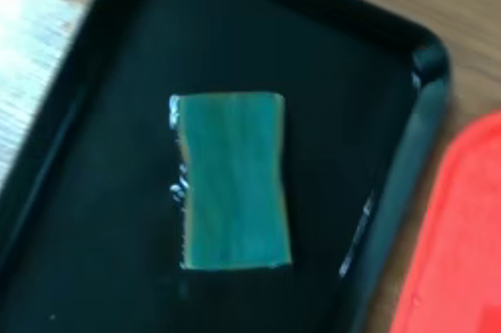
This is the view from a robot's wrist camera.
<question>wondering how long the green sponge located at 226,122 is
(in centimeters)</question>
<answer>around 9.0 cm</answer>
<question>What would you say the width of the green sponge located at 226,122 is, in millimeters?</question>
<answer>About 47 mm.</answer>
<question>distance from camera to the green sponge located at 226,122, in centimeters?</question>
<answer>Close to 33.8 cm.</answer>
